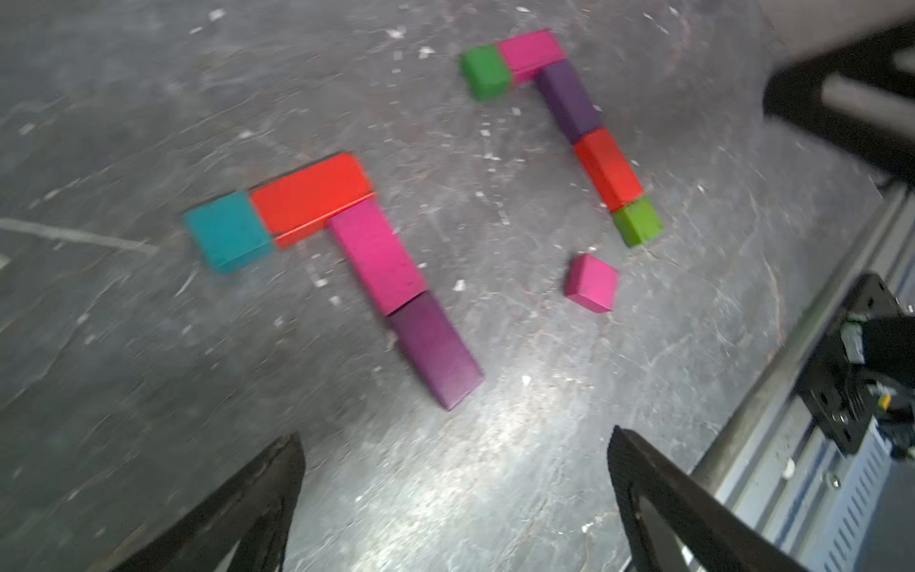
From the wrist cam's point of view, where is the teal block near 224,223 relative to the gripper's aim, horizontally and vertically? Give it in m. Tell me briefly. About 0.118 m left and 0.036 m up.
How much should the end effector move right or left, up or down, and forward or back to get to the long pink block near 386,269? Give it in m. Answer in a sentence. Go 0.040 m left, 0.007 m up and 0.103 m forward.
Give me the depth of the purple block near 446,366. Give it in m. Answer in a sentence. Its depth is about 0.183 m.
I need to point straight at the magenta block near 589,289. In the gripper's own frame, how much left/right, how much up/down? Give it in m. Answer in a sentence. The sideways and vertical offset from the gripper's axis to the magenta block near 589,289 is 0.093 m right and 0.022 m down.
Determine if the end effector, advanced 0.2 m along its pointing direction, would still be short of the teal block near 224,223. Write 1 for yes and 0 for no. 0
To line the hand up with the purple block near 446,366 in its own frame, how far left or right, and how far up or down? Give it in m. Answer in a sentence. The in-plane displacement from the gripper axis to the purple block near 446,366 amounts to 0.006 m left and 0.039 m down.
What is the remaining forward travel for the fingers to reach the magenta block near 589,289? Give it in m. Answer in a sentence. I'd say 0.133 m.
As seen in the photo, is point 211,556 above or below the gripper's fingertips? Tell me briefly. Point 211,556 appears below the gripper's fingertips in the photo.
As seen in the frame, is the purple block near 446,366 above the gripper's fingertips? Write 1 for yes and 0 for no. 1.
